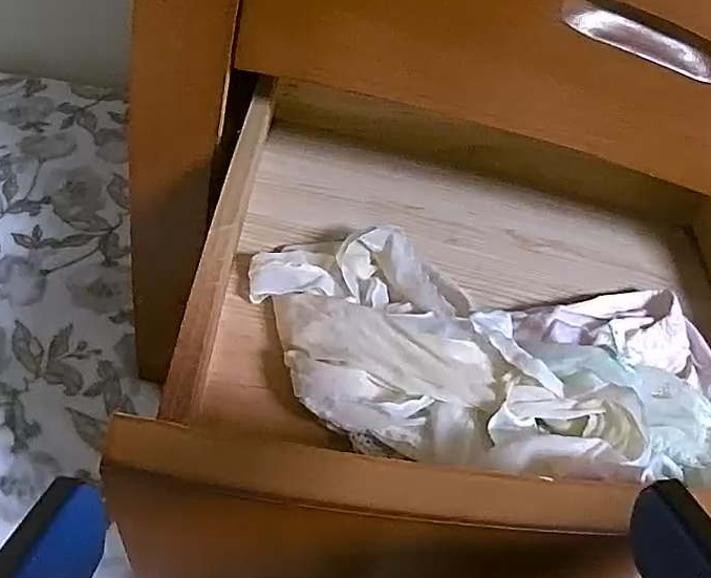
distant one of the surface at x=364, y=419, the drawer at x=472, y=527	the surface at x=364, y=419
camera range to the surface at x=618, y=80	280 millimeters
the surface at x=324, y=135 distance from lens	435 millimeters
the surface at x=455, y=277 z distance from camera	377 millimeters
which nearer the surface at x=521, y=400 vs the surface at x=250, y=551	the surface at x=250, y=551
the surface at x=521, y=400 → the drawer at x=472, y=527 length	100 millimeters
